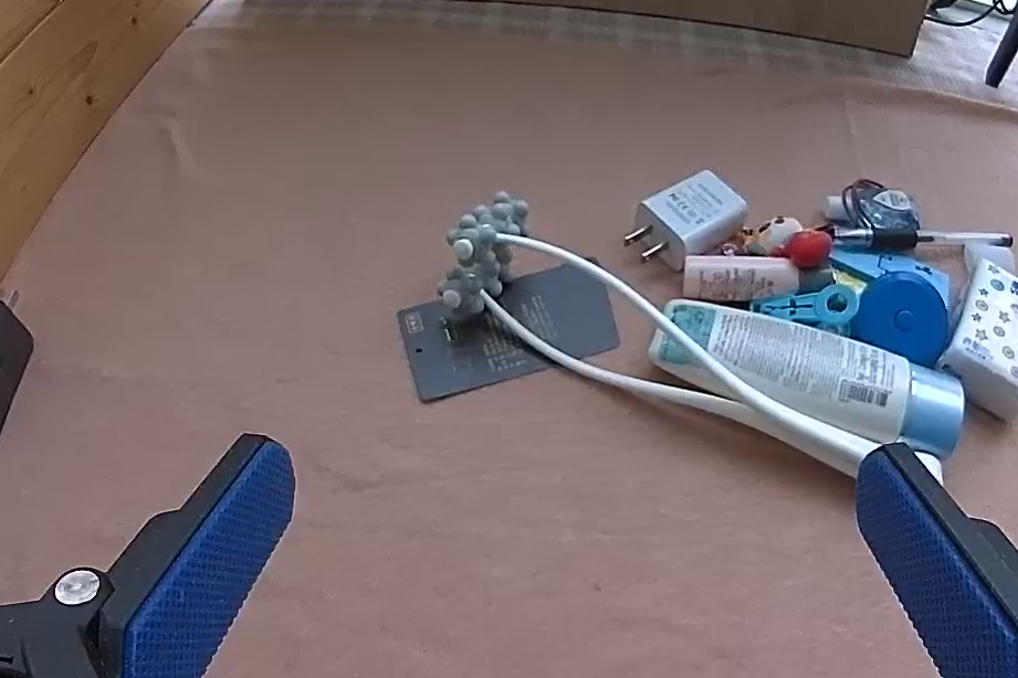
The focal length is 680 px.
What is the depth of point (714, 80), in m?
0.44
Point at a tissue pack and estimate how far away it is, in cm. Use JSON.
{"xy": [1003, 335], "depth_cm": 28.4}
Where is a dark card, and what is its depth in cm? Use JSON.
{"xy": [496, 341], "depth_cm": 30.3}
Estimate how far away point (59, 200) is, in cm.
33.7
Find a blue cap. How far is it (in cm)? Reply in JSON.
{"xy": [936, 412], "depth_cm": 25.7}
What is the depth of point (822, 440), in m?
0.25
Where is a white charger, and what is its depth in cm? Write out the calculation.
Position in the image: (689, 212)
Opposite edges: (665, 189), (705, 254)
Size in the image = √((705 − 665)² + (254 − 189)²) = 76 px
True size ≈ 3.9 cm
Depth = focal length × true size / size in the image = 680 × 3.9 / 76 = 34.9 cm
